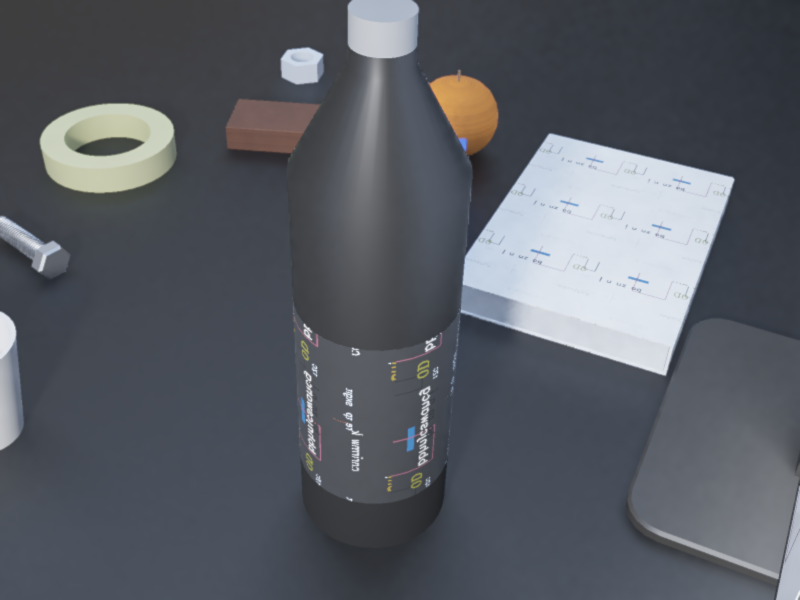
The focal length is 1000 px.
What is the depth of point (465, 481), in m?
0.629
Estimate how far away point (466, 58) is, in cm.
109.8
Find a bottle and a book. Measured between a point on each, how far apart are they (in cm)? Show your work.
Bottle: at (377, 286), depth ≈ 46.5 cm
Book: at (597, 251), depth ≈ 77.9 cm
Gap across the image ≈ 16.7 cm
Depth gap = 77.9 - 46.5 = 31.4 cm
Straight-line distance = √(gap across the image² + depth gap²) = √(16.7² + 31.4²) = 35.6 cm
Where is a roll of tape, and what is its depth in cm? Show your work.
Position in the image: (108, 168)
Edges: (43, 156), (174, 139)
Span in the image = √((174 - 43)² + (156 - 139)²) = 132 px
True span ≈ 11.2 cm
Depth = focal length × true span / span in the image = 1000 × 11.2 / 132 = 84.8 cm
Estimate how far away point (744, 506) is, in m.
0.608
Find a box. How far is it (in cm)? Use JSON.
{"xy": [268, 125], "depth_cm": 92.3}
